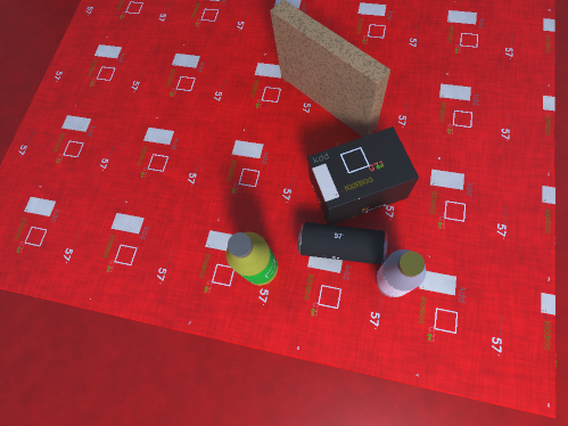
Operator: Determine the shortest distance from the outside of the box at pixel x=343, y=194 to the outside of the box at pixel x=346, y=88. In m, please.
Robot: 0.036
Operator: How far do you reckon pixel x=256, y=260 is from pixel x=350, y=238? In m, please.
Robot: 0.154
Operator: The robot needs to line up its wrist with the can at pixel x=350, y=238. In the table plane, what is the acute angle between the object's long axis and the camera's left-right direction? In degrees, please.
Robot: 8
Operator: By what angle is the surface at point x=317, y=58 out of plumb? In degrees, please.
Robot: 0
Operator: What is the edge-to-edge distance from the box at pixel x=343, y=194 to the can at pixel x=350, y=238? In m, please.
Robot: 0.006
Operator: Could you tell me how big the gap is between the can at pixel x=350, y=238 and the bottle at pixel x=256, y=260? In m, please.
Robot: 0.037
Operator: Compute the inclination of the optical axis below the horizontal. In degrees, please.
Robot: 70
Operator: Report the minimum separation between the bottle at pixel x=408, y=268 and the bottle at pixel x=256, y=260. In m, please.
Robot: 0.157
